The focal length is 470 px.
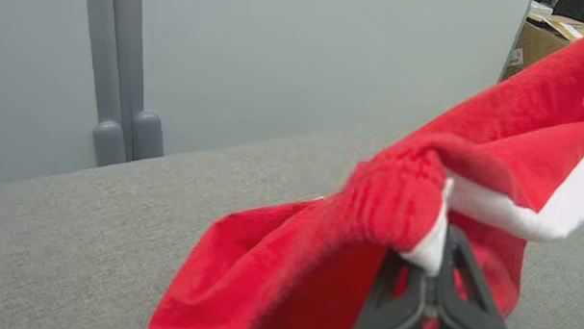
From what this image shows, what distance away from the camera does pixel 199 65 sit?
2.651 feet

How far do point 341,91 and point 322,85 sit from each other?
0.051 metres

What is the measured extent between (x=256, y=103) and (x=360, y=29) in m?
0.246

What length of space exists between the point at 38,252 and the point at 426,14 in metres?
0.858

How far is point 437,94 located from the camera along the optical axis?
1.168 meters

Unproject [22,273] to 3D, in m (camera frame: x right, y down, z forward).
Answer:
(-0.179, 0.076, 0.361)

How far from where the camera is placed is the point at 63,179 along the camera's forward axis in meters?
0.463

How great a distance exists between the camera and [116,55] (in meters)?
0.731

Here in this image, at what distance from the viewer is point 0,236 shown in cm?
39.3

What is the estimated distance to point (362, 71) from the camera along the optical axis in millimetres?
990

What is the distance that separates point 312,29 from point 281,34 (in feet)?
0.200

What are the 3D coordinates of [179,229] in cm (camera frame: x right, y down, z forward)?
(-8.9, 5.4, 41.5)

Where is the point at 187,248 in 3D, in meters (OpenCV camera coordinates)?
(-0.080, 0.067, 0.395)

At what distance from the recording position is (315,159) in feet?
1.777

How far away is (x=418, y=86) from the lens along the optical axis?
110.6 cm

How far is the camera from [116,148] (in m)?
0.797

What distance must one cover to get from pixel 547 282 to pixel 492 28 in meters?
0.887
